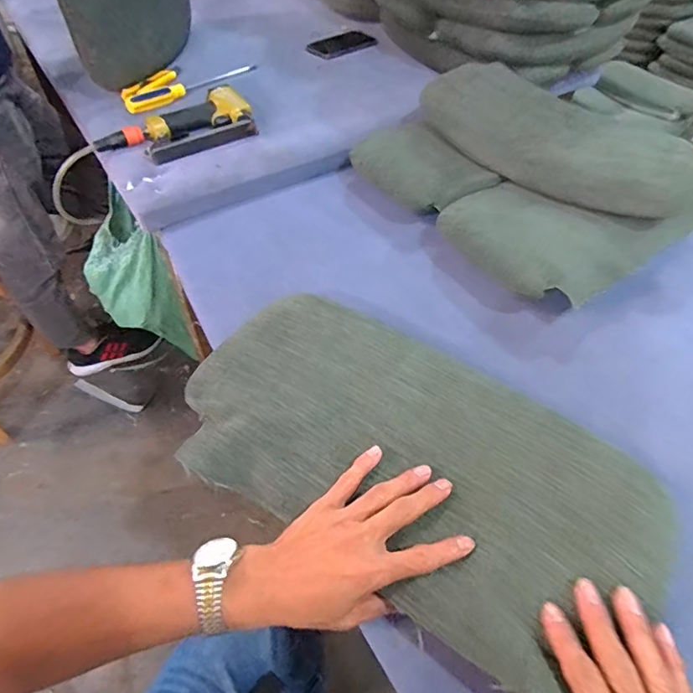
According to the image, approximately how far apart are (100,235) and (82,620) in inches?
32.67

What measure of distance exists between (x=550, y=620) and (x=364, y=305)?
0.41m

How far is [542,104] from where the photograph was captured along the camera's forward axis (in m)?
0.75

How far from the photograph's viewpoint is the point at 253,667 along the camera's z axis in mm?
603

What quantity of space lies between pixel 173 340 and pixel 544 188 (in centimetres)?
82.3

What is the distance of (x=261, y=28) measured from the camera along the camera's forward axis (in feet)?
3.84

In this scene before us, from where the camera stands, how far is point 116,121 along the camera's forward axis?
2.811 feet

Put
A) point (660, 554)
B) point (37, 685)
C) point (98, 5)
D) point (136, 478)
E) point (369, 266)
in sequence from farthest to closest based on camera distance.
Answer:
1. point (136, 478)
2. point (98, 5)
3. point (369, 266)
4. point (660, 554)
5. point (37, 685)

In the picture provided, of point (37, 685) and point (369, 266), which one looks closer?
point (37, 685)

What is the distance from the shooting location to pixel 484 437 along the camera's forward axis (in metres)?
0.45

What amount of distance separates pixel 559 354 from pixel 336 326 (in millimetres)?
284

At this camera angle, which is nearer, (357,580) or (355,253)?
(357,580)

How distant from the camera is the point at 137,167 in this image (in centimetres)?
75.3

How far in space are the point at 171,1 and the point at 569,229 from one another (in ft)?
2.81

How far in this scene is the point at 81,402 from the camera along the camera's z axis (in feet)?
4.73

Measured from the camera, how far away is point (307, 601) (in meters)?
0.37

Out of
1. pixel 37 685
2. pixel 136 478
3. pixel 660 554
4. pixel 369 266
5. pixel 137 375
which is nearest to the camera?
pixel 37 685

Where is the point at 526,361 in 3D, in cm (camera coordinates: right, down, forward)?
(22.1, 1.8, 59.1)

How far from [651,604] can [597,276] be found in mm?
400

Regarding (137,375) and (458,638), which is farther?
(137,375)

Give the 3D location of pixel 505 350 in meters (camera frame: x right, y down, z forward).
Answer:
(0.199, 0.004, 0.603)

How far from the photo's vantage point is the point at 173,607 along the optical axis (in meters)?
0.36

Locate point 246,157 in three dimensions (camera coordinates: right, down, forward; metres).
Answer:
(-0.163, -0.309, 0.776)
